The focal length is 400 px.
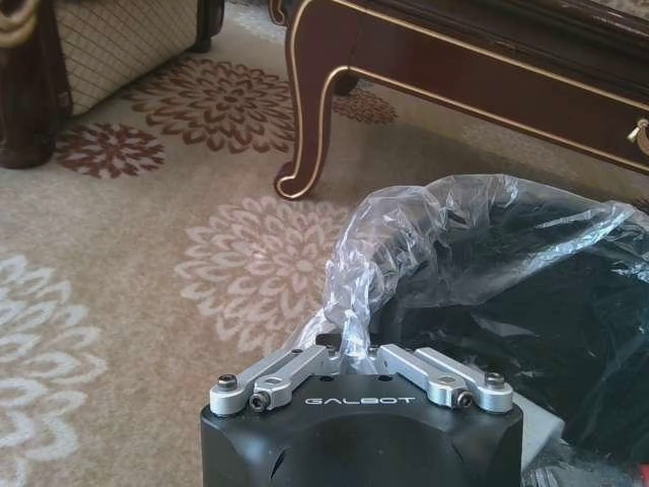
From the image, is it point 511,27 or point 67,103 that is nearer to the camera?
point 511,27

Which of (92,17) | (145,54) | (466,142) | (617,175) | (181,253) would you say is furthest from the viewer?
(617,175)

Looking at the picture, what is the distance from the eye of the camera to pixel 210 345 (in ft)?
1.960

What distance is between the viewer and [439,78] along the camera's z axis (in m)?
0.685

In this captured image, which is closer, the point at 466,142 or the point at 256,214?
the point at 256,214

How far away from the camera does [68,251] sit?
651 mm

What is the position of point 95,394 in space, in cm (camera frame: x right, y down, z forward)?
(-29.3, 18.4, 50.6)

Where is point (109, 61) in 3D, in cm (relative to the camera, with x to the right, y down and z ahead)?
(-48.5, -42.1, 88.6)

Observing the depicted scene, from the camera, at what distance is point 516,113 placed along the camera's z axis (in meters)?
0.699

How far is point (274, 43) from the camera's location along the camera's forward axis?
1.637m

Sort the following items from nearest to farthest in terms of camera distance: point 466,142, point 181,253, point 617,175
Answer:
point 181,253, point 466,142, point 617,175

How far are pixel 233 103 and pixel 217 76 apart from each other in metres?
0.182

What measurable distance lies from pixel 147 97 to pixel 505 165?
44.75 inches

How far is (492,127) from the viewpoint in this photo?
159.3cm

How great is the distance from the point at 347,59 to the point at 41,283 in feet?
2.004

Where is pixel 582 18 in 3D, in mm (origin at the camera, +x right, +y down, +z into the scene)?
(371, -334, 572)

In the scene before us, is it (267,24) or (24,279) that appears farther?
(267,24)

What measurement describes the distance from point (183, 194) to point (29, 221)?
0.266 m

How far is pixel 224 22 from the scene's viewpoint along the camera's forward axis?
165.4 cm

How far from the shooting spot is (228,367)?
1.893 feet

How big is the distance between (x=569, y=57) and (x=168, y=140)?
32.63 inches

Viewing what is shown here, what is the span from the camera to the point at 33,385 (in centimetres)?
49.5

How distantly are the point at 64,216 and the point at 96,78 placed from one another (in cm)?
35.8
